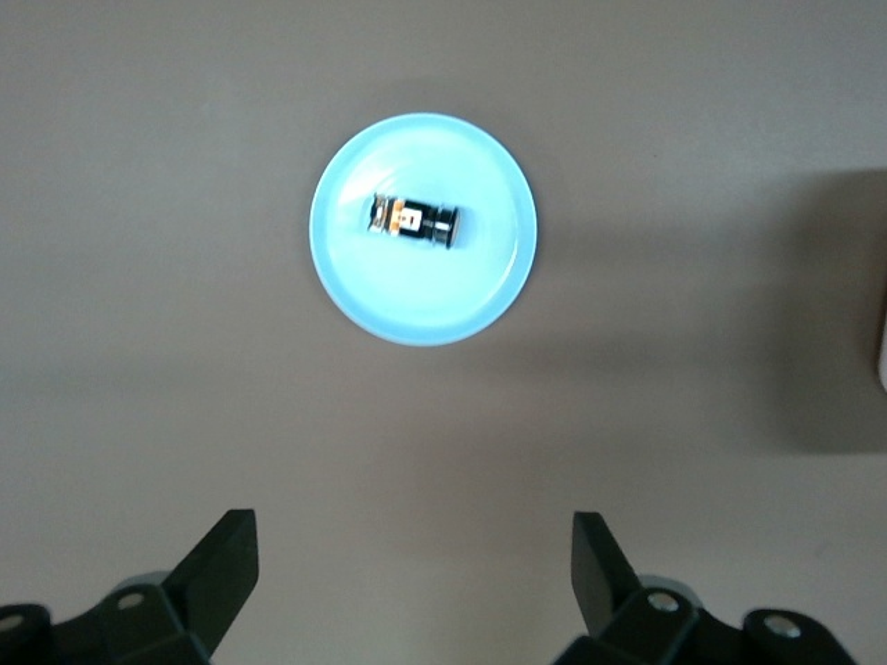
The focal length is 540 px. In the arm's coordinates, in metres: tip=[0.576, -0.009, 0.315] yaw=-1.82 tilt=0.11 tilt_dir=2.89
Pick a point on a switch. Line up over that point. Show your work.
Switch: pixel (412, 218)
Where the gripper would land: (435, 340)
Gap right in the image ≈ -0.015 m
Gap up in the image ≈ 0.103 m
Image right, in the arm's axes = (cos(yaw), sin(yaw)) = (cos(-1.82), sin(-1.82)) = (-0.247, -0.969)
Image up, in the arm's axes = (-sin(yaw), cos(yaw)) = (0.969, -0.247)
Move = gap right × image right + gap up × image up = -0.015 × (-0.247, -0.969) + 0.103 × (0.969, -0.247) = (0.104, -0.011) m
New position = tip + move = (0.576, -0.009) + (0.104, -0.011) = (0.680, -0.020) m
Length of the move = √(0.104² + (-0.011)²) = 0.105 m
Already lined up (within 0.02 m)? 0.105 ≥ 0.02, so no
